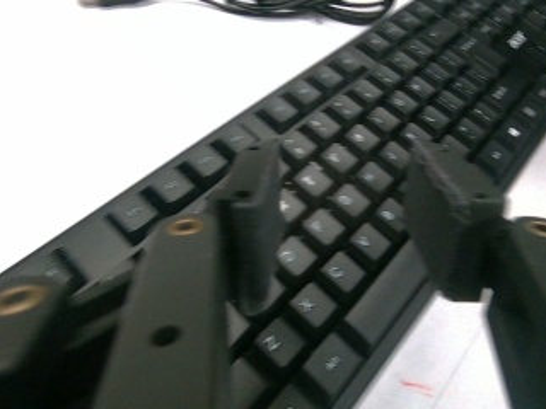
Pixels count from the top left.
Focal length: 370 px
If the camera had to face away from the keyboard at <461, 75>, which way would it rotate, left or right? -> left
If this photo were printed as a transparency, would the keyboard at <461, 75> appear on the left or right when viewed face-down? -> left
